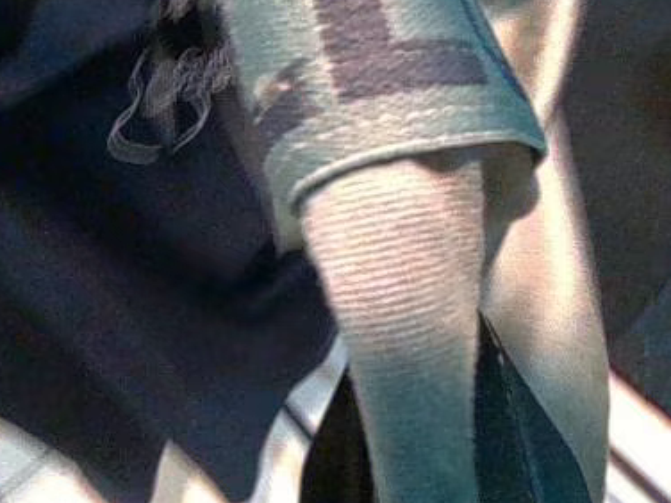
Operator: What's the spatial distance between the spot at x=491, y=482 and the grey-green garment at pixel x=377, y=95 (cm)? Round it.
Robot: 4 cm
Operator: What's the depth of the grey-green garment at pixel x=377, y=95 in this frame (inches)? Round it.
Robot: 3 in
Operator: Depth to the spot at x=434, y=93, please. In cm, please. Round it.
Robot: 7 cm
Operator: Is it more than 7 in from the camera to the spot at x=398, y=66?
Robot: No
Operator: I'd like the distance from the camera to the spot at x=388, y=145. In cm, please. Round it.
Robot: 7 cm
